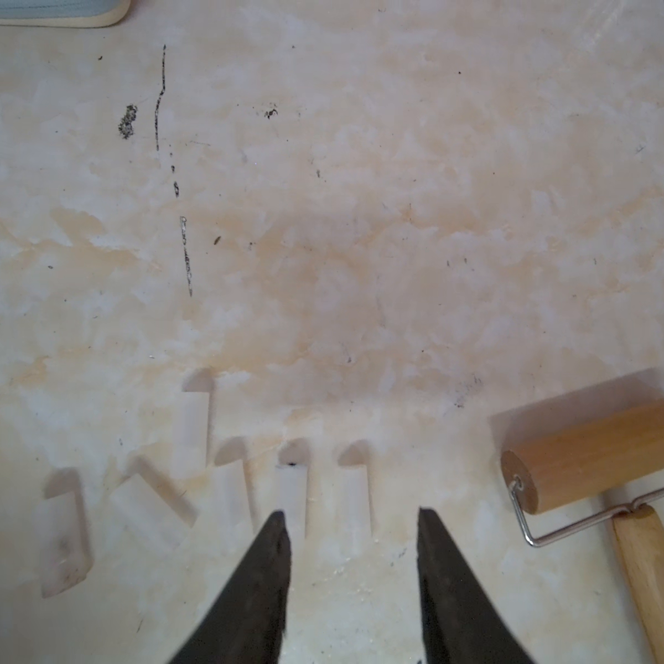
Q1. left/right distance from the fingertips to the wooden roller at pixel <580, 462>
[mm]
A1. 105 millimeters to the right

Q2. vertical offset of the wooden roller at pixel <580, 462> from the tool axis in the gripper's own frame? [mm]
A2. 43 millimeters down

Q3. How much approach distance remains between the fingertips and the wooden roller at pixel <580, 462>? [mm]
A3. 67 millimeters

